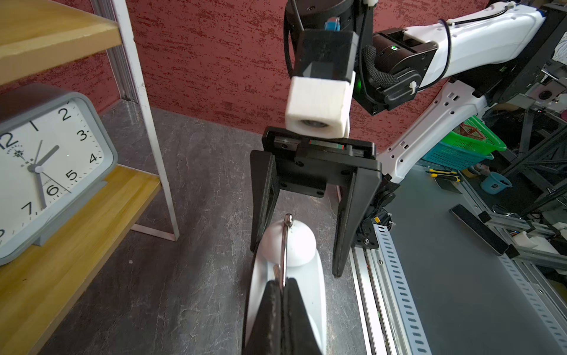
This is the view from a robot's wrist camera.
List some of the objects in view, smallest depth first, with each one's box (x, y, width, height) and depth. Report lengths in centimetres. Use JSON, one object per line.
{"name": "white ball", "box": [258, 220, 58, 47], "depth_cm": 11.8}
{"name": "black smartphone", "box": [449, 204, 60, 52], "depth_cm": 57.1}

